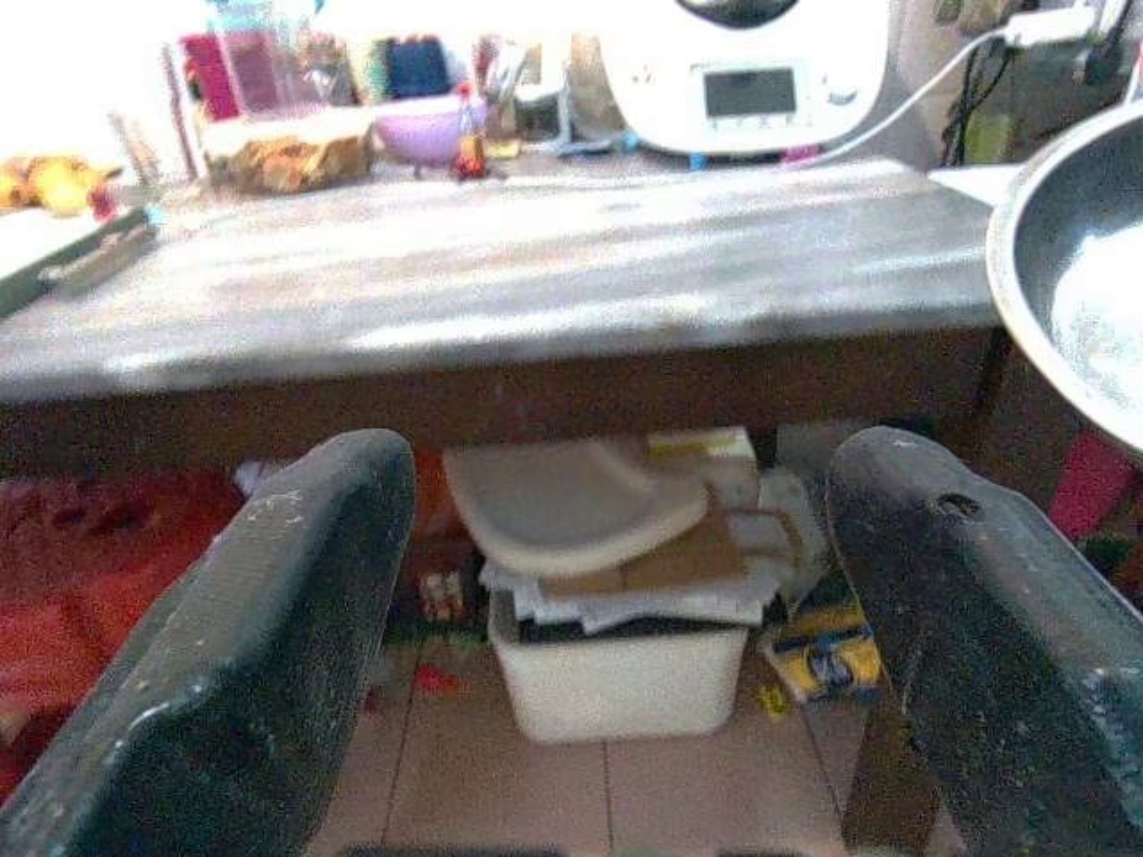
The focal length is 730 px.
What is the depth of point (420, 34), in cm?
88.0
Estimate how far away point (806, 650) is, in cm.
93.4
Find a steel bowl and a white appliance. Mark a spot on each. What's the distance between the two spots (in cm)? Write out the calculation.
Steel bowl: pixel (1065, 232), depth ≈ 19.3 cm
White appliance: pixel (783, 75), depth ≈ 71.8 cm
Difference in the image plane ≈ 30.6 cm
Depth difference = 71.8 − 19.3 = 52.5 cm
Total distance = √(difference in the image plane² + depth difference²) = √(30.6² + 52.5²) = 60.8 cm
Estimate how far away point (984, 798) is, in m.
0.07
